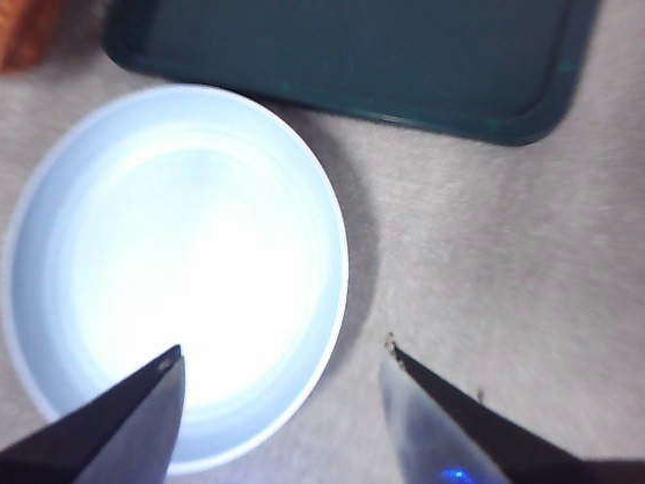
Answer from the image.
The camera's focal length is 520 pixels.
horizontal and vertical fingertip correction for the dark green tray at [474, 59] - 0.093 m right; 0.070 m up.
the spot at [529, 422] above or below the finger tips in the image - Below.
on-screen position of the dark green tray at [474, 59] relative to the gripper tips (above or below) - Above.
